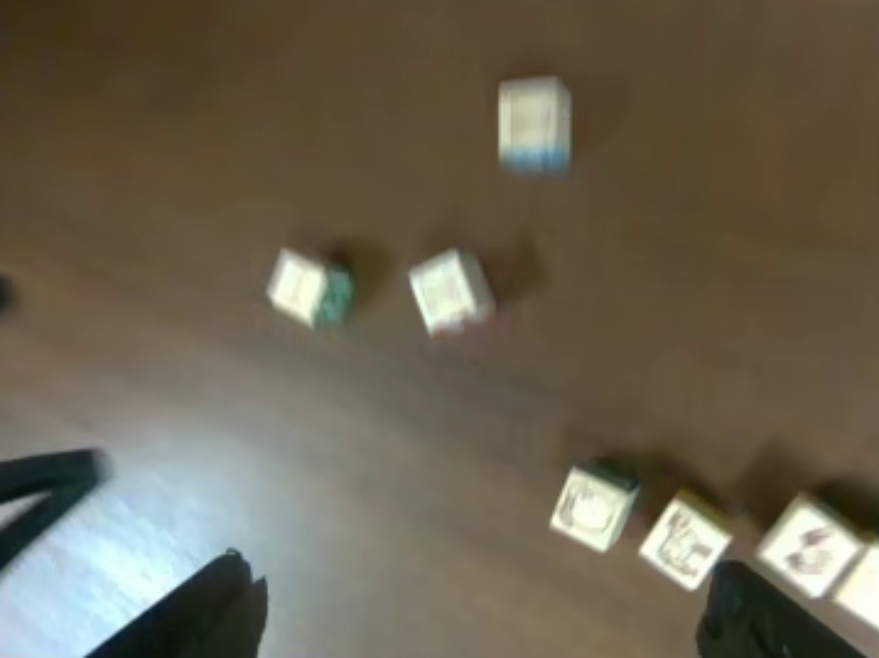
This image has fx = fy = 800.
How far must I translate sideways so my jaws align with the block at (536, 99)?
Right by 2.7 cm
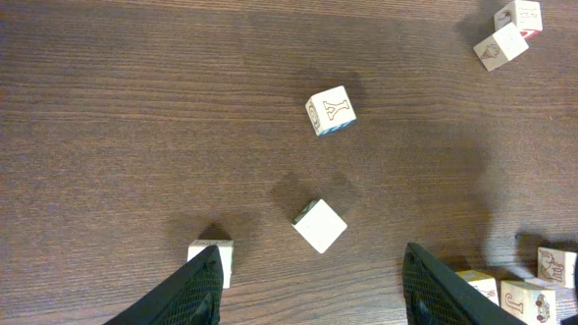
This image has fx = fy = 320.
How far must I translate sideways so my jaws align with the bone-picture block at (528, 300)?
Right by 19.0 cm
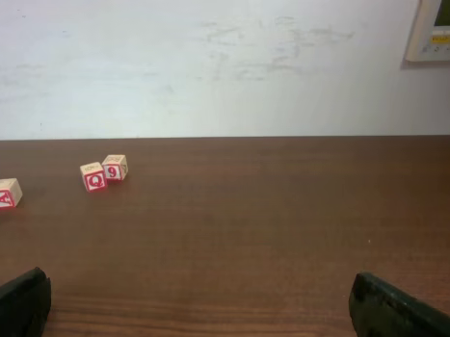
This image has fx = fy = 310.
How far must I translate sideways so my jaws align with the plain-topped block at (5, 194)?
Left by 26.4 cm
